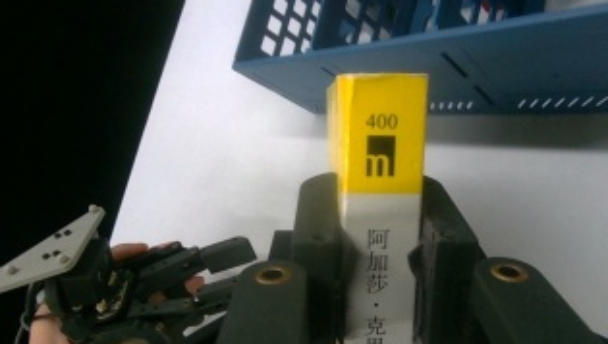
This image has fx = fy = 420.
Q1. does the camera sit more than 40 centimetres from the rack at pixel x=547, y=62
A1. No.

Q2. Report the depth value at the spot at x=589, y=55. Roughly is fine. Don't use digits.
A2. Sixteen centimetres.

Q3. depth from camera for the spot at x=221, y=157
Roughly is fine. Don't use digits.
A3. Forty-six centimetres.

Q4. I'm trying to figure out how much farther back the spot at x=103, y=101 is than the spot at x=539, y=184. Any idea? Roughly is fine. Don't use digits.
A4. One hundred four centimetres.

